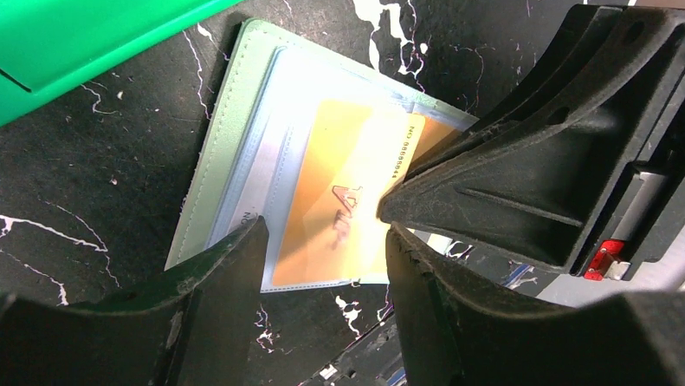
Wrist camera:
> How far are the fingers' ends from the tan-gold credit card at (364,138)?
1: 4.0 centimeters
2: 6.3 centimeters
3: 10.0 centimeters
1: 4.0 centimeters
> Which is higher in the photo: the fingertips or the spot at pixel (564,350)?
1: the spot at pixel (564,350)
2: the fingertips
2: the fingertips
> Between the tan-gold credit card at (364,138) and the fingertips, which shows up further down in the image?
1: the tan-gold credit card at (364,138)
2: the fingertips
2: the fingertips
